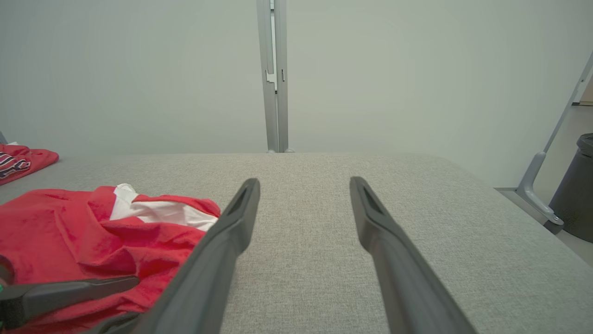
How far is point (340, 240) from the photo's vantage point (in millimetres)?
266

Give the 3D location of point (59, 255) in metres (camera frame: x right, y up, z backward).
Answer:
(-0.214, -0.081, -0.195)

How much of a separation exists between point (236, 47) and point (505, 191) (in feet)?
3.768

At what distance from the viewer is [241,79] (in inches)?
27.28

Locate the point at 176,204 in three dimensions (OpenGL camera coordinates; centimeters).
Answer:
(-11.0, -3.6, -20.9)

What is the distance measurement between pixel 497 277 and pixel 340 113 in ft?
1.983

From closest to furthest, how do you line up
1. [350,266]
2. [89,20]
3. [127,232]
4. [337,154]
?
[127,232]
[350,266]
[337,154]
[89,20]

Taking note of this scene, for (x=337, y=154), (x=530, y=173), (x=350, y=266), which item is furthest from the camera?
(x=530, y=173)

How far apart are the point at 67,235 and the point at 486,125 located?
1066 millimetres

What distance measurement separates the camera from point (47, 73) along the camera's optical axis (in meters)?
0.665

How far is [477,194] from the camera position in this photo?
0.366m

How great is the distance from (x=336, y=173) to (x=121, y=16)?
0.728 m

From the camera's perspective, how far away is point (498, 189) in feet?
2.959

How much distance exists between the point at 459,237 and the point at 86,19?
98.8 cm

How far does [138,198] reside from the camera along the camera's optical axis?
0.222 m

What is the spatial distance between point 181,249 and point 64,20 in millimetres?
844

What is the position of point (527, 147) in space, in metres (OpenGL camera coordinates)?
(0.861, 0.069, -0.814)

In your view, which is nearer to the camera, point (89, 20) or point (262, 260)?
point (262, 260)

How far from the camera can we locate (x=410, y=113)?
0.755m

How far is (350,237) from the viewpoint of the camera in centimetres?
27.1

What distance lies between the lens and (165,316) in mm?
53

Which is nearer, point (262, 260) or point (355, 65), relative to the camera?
point (262, 260)

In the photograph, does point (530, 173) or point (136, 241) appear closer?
point (136, 241)
